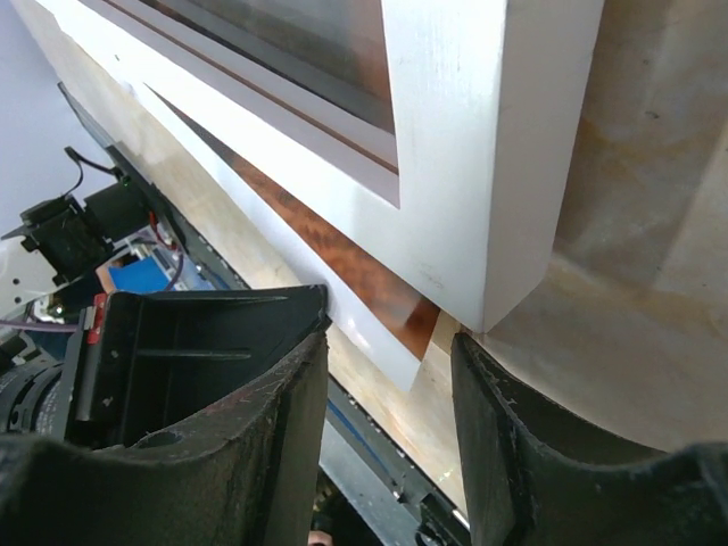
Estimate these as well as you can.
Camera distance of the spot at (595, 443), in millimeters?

68 millimeters

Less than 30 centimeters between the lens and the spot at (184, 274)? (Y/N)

N

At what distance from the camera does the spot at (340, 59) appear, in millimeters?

126 millimeters

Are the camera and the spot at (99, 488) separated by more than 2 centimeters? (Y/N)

Y

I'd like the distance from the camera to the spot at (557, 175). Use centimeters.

7.9 centimeters

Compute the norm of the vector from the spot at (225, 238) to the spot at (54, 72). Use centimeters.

58.5 centimeters

